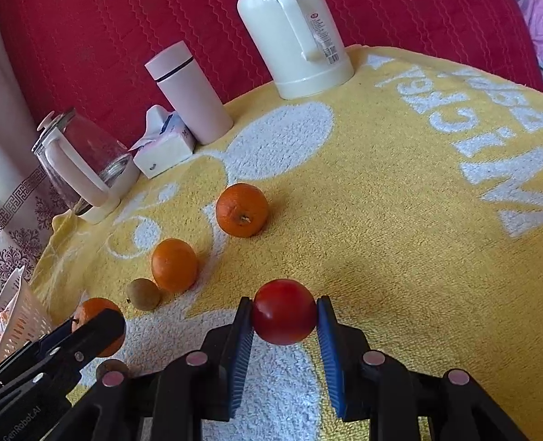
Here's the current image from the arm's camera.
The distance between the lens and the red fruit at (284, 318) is 11.0 centimeters.
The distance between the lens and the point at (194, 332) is 17.5 centimeters.
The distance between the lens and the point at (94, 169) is 41.1 centimeters.
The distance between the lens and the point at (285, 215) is 21.5 centimeters.
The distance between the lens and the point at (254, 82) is 71.2 centimeters.
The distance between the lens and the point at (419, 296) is 12.4 centimeters.
